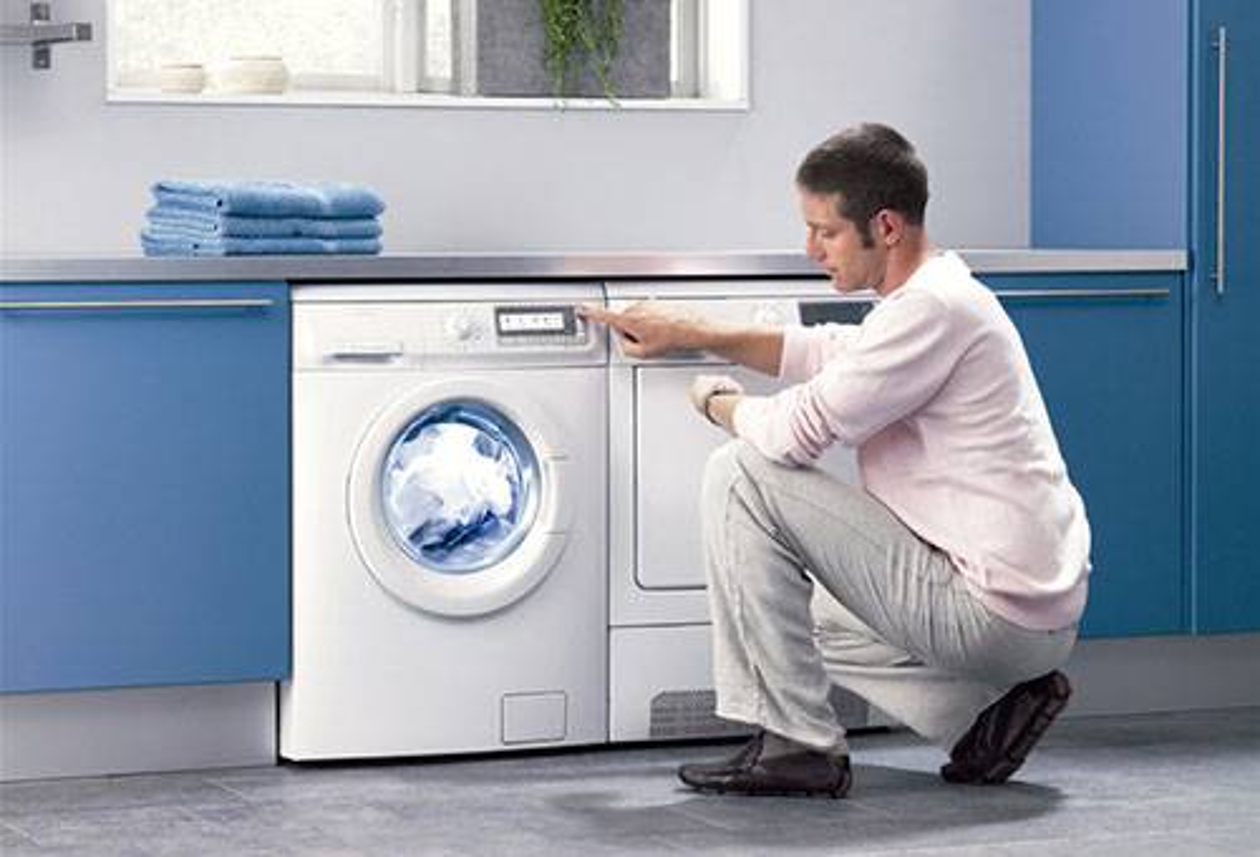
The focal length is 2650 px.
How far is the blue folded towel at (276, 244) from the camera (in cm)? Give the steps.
Opposite edges: (140, 243), (383, 243)
Physical size: about 40.4 cm
Size in the image = 383 - 140 = 243 px
Distance = focal length * physical size / size in the image = 2650 * 40.4 / 243 = 440.6 cm
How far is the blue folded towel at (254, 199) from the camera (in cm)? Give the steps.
Opposite edges: (151, 196), (383, 202)
Physical size: about 38.7 cm
Size in the image = sqrt((383 - 151)^2 + (202 - 196)^2) = 232 px
Distance = focal length * physical size / size in the image = 2650 * 38.7 / 232 = 442.0 cm
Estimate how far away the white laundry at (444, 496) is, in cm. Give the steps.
Opposite edges: (452, 421), (452, 571)
Physical size: about 25.4 cm
Size in the image = 571 - 421 = 150 px
Distance = focal length * physical size / size in the image = 2650 * 25.4 / 150 = 448.7 cm
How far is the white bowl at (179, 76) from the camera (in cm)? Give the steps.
Opposite edges: (158, 78), (206, 78)
Physical size: about 8.9 cm
Size in the image = 206 - 158 = 48 px
Distance = focal length * physical size / size in the image = 2650 * 8.9 / 48 = 491.4 cm
